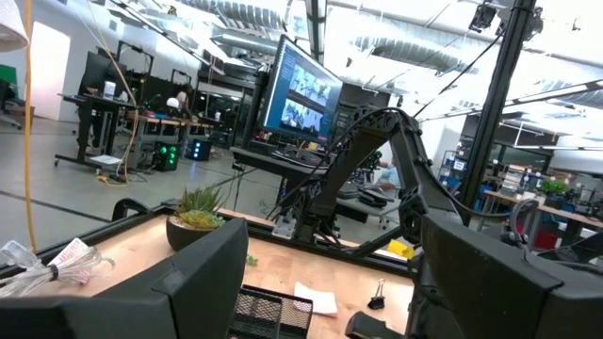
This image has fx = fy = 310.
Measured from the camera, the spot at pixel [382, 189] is 1.4 m away.
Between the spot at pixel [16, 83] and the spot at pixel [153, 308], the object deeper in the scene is the spot at pixel [16, 83].
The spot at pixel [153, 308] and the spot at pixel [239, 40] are 5.5 m apart.
